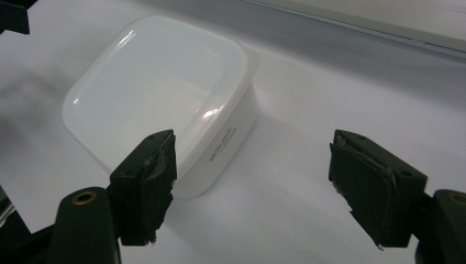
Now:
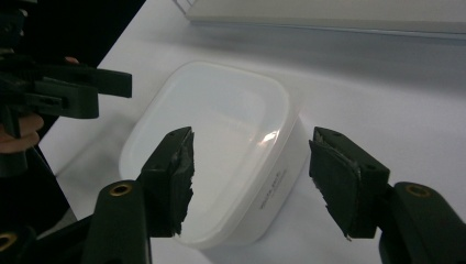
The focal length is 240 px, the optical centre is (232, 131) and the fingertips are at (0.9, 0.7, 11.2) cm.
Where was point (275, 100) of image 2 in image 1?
[231, 64]
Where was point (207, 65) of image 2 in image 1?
[166, 23]
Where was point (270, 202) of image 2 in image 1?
[220, 155]
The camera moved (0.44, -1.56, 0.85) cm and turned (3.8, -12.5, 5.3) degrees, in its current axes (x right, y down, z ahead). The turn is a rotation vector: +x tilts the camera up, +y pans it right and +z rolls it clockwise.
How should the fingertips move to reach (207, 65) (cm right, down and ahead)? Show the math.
In image 1: (166, 23)
Lens distortion: small
Without the rotation = (166, 23) rotated by (-3.8, 12.5, -5.3) degrees = (213, 49)
Disparity in y = 49 - 65 = -16 px
Pixels from centre = 49 - 131 = -82 px
Depth = (focal length · move down - pixels from centre · move ahead) / disparity = (240 · (-1.56) - (-82) · 0.85) / (-16) = (-374.4 - (-69.7)) / (-16) = -304.7 / (-16) = 19.0 cm
Right of the camera = (x - centre x) · depth / focal length = (207 - 232) · 19.0 / 240 = -2.0 cm
Down from the camera = (y - centre y) · depth / focal length = (65 - 131) · 19.0 / 240 = -5.2 cm
Offset = (right, down, depth) - fingertips = (-2.0, -5.2, 19.0) - (0.9, 0.7, 11.2) = (-2.9, -5.9, 7.8) cm
Is that point where the fingertips would close? no
